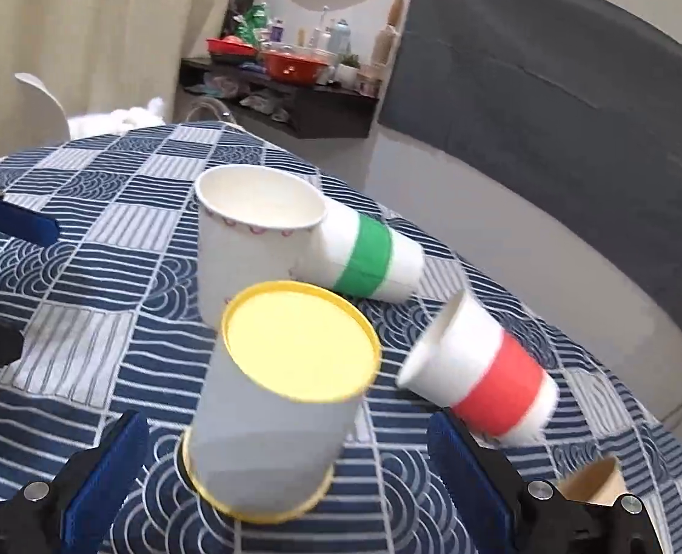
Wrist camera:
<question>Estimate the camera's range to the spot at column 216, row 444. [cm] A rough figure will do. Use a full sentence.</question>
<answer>In camera coordinates, the spot at column 216, row 444 has a depth of 12 cm.</answer>
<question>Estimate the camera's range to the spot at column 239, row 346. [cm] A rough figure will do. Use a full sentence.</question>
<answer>In camera coordinates, the spot at column 239, row 346 has a depth of 11 cm.</answer>
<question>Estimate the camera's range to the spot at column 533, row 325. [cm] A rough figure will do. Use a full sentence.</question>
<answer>In camera coordinates, the spot at column 533, row 325 has a depth of 35 cm.</answer>
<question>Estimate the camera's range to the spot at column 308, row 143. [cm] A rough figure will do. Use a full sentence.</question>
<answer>In camera coordinates, the spot at column 308, row 143 has a depth of 126 cm.</answer>
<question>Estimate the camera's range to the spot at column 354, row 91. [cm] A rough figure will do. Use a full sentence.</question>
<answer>In camera coordinates, the spot at column 354, row 91 has a depth of 100 cm.</answer>
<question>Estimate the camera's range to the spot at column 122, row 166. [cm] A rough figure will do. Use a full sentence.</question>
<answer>In camera coordinates, the spot at column 122, row 166 has a depth of 38 cm.</answer>
